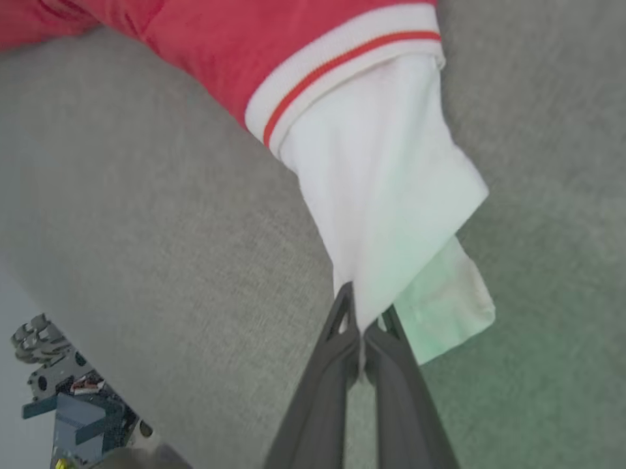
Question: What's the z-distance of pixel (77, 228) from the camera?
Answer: 19.3 cm.

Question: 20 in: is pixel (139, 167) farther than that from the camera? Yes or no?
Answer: No.

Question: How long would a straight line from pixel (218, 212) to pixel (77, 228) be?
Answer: 9.6 cm.

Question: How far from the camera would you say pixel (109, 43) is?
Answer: 18.2 cm.

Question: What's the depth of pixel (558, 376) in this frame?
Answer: 9.8 cm.

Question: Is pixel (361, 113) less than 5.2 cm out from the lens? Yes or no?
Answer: No.

